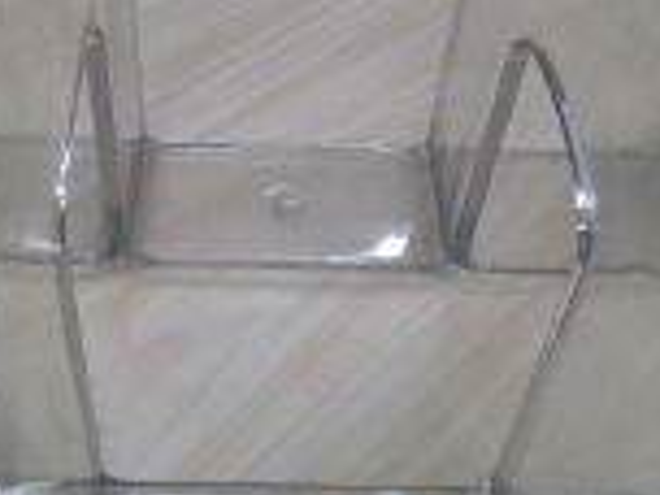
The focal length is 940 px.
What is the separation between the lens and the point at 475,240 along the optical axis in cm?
23.2

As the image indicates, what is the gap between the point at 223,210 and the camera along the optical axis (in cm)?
23.8

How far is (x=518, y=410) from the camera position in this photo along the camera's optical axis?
20.8 centimetres

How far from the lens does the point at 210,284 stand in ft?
0.734

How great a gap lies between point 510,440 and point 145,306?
0.280 ft

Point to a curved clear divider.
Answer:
(2,80)

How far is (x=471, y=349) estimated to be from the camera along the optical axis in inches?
8.58

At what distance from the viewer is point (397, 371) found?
213 millimetres

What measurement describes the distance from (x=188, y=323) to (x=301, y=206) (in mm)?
46

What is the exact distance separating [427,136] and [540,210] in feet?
0.149

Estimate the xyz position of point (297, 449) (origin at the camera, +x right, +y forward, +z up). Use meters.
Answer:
(-0.007, 0.199, -0.041)

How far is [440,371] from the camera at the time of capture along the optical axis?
0.214m

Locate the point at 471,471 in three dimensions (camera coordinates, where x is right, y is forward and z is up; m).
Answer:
(0.028, 0.199, -0.045)

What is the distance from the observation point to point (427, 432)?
20.4 centimetres

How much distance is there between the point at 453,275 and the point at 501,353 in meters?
0.023

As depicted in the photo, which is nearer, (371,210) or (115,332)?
(115,332)
